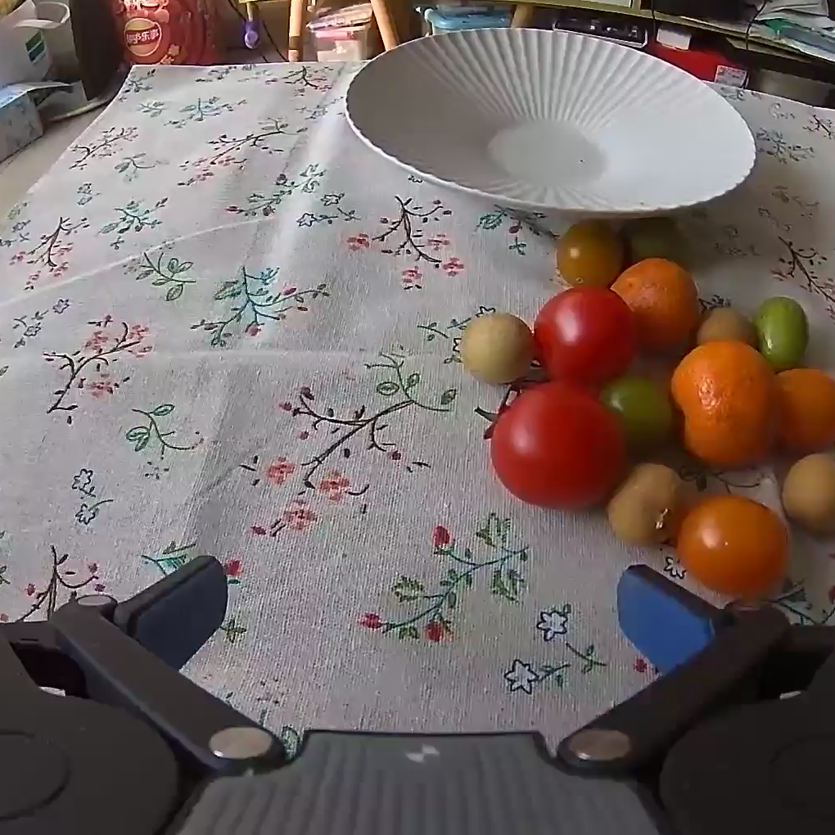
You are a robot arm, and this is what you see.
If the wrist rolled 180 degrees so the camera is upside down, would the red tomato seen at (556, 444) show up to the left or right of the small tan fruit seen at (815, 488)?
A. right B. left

A

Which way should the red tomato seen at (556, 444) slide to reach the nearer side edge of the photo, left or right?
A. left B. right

B

